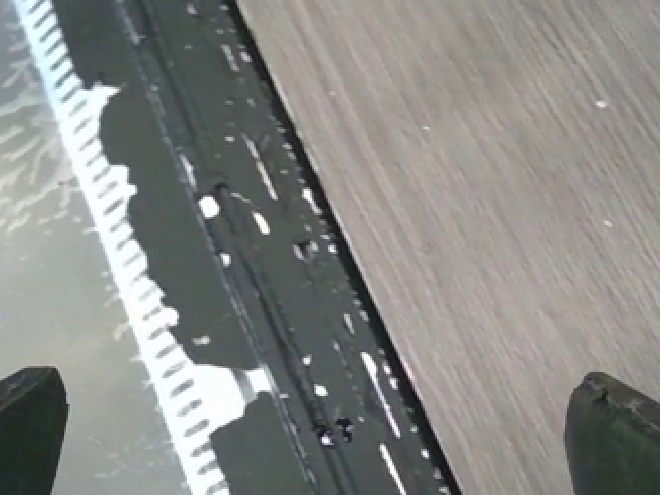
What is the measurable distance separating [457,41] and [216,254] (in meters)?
0.158

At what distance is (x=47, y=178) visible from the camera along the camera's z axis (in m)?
0.510

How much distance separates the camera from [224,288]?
440 millimetres

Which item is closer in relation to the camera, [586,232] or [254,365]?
[586,232]

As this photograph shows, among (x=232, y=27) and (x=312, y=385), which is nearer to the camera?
(x=312, y=385)

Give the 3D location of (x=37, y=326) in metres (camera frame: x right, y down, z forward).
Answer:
(-0.170, 0.047, 0.502)

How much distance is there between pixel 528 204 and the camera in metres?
0.371

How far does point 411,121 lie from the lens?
40.2 cm

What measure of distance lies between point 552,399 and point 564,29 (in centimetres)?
15.6

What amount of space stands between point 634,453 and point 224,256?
1.120 feet

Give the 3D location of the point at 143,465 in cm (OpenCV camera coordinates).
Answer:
(-9.8, 11.6, 45.4)

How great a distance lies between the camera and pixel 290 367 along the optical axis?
419mm

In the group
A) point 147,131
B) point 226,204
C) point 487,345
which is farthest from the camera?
point 147,131

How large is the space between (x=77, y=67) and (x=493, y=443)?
0.317 m

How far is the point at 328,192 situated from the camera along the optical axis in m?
0.419

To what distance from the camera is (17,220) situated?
51.9 cm

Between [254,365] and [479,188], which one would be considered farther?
[254,365]

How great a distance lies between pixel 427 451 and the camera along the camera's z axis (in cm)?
38.2

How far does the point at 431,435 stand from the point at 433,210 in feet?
0.331

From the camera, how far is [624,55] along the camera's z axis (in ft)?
1.174

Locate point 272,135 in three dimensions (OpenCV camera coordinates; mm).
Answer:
(-29, -55, 438)

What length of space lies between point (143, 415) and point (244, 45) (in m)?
0.201

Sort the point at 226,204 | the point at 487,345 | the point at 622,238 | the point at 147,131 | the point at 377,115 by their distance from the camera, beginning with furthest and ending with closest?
the point at 147,131, the point at 226,204, the point at 377,115, the point at 487,345, the point at 622,238
